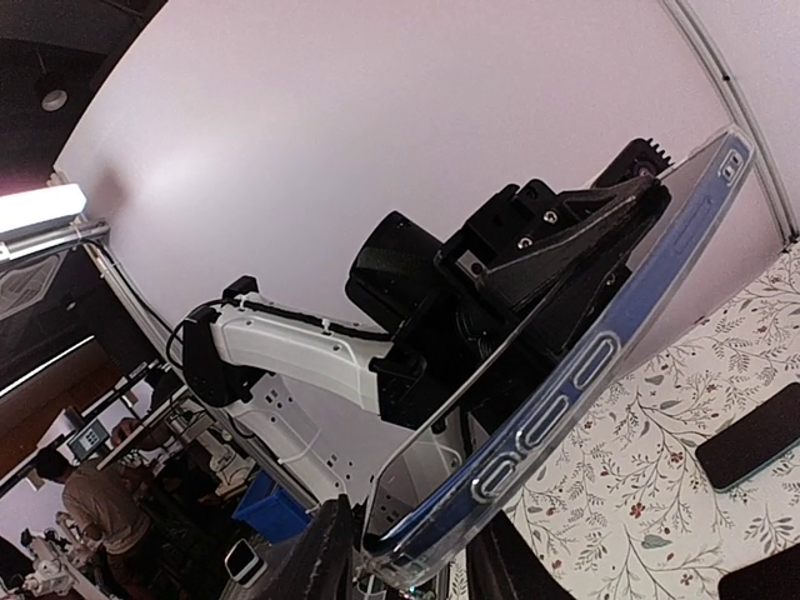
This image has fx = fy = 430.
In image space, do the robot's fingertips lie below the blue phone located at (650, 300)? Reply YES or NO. YES.
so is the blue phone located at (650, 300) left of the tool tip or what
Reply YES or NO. NO
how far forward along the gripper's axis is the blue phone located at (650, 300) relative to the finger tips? About 0.8cm along the axis.
